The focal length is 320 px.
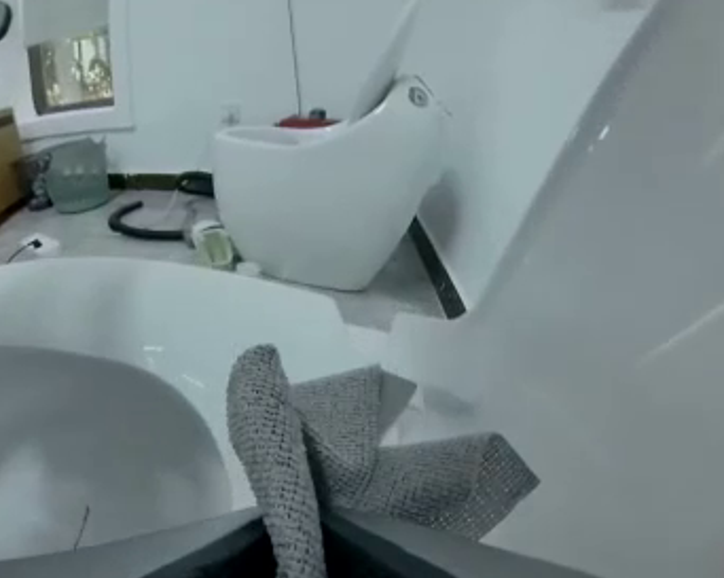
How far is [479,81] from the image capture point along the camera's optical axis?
107.1 cm

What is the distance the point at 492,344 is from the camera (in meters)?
0.20

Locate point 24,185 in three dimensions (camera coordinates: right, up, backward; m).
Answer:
(-1.890, 0.713, -1.248)

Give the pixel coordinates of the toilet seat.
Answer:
[41,291]

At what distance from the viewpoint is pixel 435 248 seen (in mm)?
1289

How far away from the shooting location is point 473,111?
1110mm

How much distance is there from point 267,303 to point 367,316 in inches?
32.23

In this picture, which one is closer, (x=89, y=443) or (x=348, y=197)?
(x=89, y=443)

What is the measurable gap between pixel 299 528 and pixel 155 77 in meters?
2.02

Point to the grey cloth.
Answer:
[348,449]

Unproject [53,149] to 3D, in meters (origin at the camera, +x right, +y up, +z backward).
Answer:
(-1.455, 0.774, -1.122)

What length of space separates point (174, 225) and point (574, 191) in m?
1.49

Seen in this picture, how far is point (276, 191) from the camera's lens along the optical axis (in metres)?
0.86

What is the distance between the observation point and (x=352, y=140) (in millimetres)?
781

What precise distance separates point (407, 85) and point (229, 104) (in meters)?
1.13

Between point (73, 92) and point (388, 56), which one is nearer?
point (388, 56)

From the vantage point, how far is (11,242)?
3.180 ft

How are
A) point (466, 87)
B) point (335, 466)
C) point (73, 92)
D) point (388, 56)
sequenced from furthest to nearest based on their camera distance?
1. point (73, 92)
2. point (466, 87)
3. point (388, 56)
4. point (335, 466)

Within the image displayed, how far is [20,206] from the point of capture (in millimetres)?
1253
